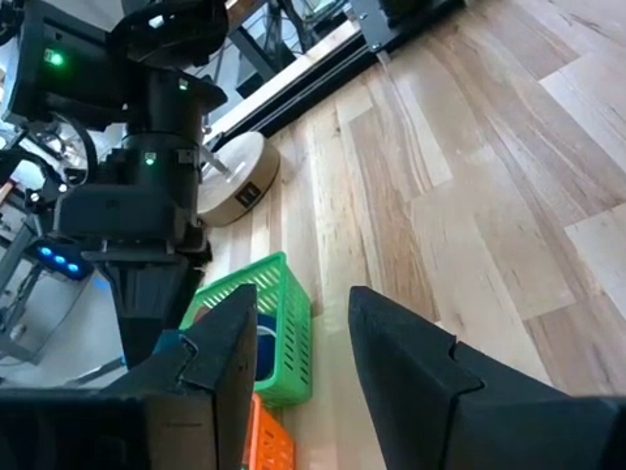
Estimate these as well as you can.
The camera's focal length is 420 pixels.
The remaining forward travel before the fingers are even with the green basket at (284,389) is 142 mm.
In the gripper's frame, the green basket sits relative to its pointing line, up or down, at 141 mm down.
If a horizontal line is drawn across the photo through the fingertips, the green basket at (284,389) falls below it.
